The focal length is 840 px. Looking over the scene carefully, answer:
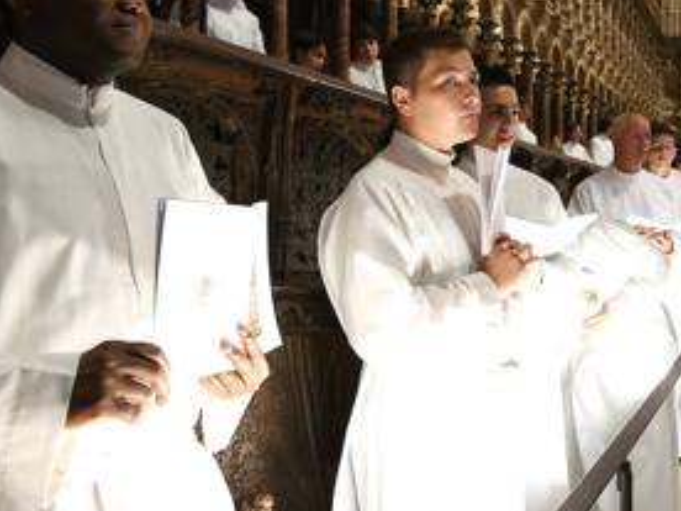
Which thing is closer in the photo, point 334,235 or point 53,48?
point 53,48

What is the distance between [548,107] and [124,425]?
28.2 ft

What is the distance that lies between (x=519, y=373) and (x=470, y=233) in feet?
1.39

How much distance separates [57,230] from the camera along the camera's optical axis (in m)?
1.38

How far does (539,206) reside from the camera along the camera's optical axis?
3061mm

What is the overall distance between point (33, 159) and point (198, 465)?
0.55 meters

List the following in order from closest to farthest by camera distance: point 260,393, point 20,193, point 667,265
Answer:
1. point 20,193
2. point 260,393
3. point 667,265

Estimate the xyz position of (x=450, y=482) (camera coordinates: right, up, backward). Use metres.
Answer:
(0.27, -0.56, -2.02)

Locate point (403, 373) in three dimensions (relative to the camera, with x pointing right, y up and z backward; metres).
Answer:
(0.16, -0.29, -2.08)

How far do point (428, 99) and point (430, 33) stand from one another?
170 mm

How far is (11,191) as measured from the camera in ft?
4.48

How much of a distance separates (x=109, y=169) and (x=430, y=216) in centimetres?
95

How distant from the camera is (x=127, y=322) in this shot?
1.43m

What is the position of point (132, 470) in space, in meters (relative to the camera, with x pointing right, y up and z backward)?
(-0.31, -0.33, -1.37)

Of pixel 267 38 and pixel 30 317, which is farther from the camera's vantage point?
pixel 267 38

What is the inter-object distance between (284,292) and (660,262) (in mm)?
1828

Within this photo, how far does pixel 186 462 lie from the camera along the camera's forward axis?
1434 millimetres

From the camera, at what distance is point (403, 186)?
2192 mm

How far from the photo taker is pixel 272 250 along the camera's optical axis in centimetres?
294

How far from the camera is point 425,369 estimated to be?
2.07 metres

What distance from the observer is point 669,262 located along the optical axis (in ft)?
12.2

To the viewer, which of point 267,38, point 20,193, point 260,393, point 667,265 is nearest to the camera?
point 20,193

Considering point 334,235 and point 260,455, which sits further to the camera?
point 260,455
